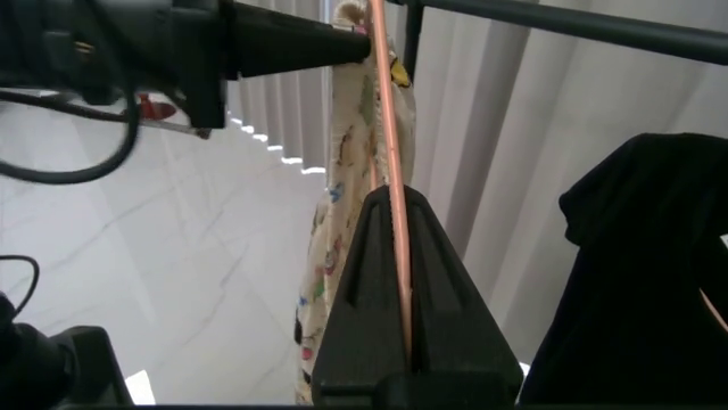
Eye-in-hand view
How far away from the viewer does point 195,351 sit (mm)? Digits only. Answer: 1241
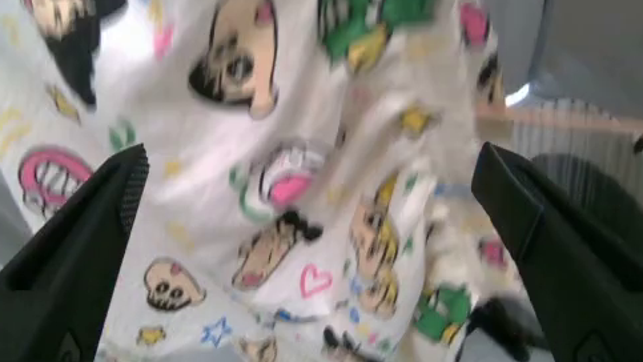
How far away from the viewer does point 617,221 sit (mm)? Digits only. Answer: 1044
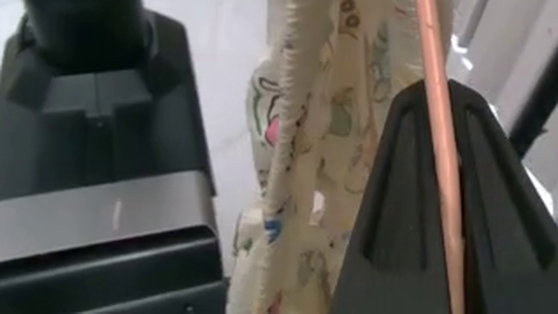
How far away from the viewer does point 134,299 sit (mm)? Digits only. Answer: 398
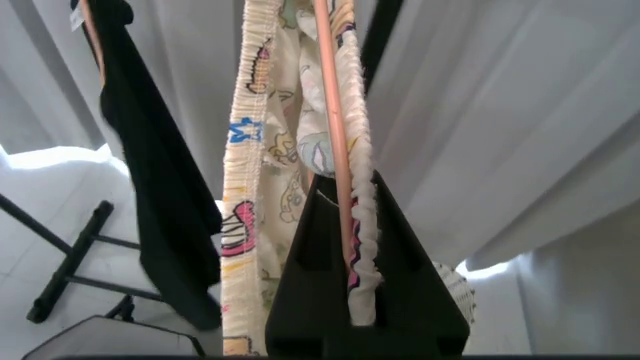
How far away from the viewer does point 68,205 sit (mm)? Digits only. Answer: 1098
